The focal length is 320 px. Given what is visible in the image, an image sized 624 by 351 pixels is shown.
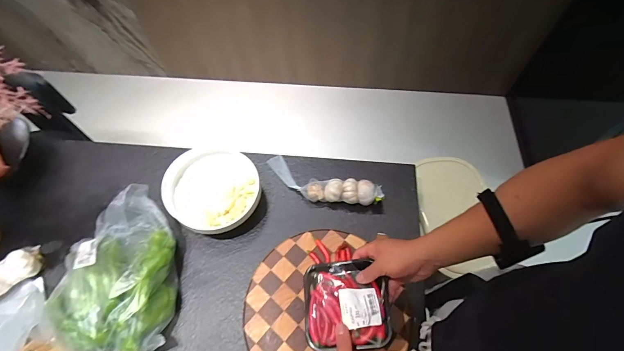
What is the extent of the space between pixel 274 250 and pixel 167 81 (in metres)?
1.831

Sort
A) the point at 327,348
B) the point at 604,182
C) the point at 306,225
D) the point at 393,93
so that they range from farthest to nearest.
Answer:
the point at 393,93 → the point at 306,225 → the point at 327,348 → the point at 604,182

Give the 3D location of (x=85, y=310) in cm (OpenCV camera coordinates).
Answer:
(-40.9, 24.3, 57.3)

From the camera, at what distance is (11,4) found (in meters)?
1.698

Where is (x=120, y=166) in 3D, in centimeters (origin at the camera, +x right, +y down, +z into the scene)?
(-49.9, -2.3, 82.2)

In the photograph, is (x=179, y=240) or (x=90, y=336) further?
(x=179, y=240)

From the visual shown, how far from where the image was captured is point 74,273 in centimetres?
60.9

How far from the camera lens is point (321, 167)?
2.641 feet

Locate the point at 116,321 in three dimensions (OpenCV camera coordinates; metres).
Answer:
(-0.350, 0.262, 0.568)

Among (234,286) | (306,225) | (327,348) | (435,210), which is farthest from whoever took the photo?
(435,210)

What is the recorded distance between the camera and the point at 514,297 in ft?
1.291

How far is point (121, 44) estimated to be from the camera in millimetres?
1924

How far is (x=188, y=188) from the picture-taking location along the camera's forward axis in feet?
2.297

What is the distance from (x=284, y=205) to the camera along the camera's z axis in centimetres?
75.9

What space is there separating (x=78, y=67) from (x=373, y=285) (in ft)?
8.223

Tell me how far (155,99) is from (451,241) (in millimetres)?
2139

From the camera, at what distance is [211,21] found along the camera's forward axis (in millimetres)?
1780

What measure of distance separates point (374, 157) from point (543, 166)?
87.82 inches

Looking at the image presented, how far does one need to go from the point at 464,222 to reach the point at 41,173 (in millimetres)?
1013

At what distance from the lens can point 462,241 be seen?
0.458 metres

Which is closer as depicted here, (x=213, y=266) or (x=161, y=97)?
(x=213, y=266)

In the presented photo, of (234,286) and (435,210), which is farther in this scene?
(435,210)

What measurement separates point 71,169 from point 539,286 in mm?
1028
